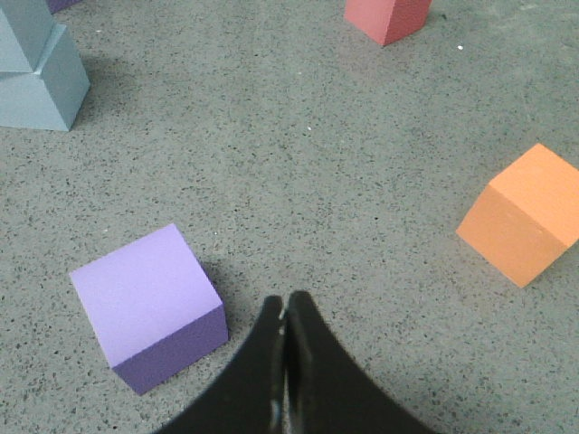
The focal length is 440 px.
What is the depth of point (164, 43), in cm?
44.6
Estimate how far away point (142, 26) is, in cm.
45.9
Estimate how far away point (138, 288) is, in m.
0.238
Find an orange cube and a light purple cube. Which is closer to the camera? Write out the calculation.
Orange cube: pixel (524, 216), depth ≈ 28.1 cm
Light purple cube: pixel (149, 306), depth ≈ 23.3 cm
Depths: 23.3 < 28.1
Closer to the camera: light purple cube
